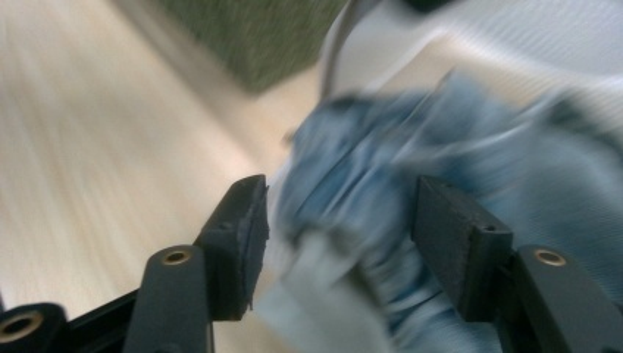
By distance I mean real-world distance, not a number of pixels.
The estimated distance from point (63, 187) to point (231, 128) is 11.8 cm.
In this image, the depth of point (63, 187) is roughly 21.4 cm.
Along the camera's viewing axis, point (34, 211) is 20.5 cm out.
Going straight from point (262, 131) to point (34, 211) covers 15.7 cm.
